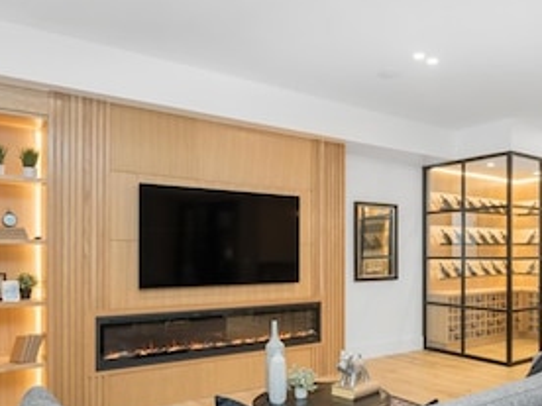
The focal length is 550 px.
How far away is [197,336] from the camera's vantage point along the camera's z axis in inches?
193

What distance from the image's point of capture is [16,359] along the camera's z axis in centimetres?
420

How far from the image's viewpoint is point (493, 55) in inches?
159

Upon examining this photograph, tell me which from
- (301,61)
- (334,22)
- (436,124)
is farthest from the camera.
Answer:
(436,124)

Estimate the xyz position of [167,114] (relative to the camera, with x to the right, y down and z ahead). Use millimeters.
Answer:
(-796, -708, 4847)

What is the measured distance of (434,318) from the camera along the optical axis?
21.3ft

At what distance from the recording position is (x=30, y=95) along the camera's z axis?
437 centimetres

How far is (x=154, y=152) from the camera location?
15.7 feet

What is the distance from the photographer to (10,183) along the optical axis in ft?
14.6

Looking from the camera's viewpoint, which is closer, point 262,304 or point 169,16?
point 169,16

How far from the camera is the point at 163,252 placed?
4.74 metres

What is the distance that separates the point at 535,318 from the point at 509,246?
0.96 m

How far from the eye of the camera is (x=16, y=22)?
13.6 feet

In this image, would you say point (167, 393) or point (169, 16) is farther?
point (167, 393)

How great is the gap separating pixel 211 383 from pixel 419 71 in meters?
3.21

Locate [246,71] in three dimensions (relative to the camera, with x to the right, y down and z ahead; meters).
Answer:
(-0.16, -1.06, 4.72)

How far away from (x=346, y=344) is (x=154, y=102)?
10.8 feet

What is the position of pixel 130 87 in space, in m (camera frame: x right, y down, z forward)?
(-1.00, -0.85, 4.47)

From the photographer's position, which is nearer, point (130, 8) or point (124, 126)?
point (130, 8)

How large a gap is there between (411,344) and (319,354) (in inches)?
65.9

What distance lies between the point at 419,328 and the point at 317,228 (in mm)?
2194

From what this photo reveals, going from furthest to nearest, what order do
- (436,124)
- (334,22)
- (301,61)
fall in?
(436,124) > (301,61) > (334,22)

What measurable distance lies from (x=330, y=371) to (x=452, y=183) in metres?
2.72
